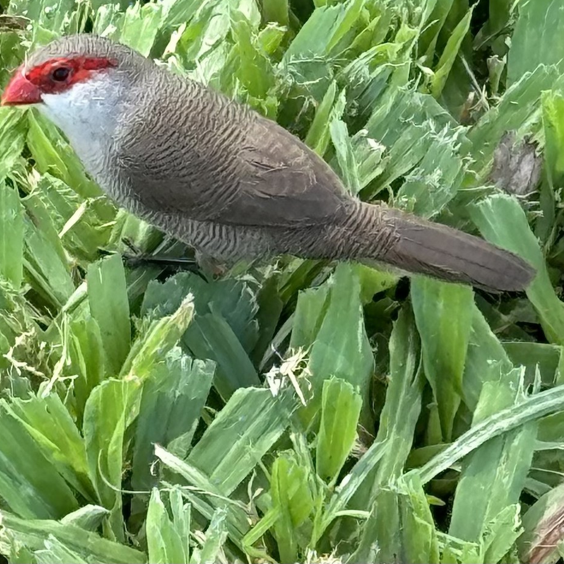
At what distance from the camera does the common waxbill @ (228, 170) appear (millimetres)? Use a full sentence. The distance from the camera to the common waxbill @ (228, 170) is 209 mm.
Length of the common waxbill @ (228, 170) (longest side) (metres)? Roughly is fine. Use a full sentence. Along its longest axis, the common waxbill @ (228, 170) measures 0.10 m.
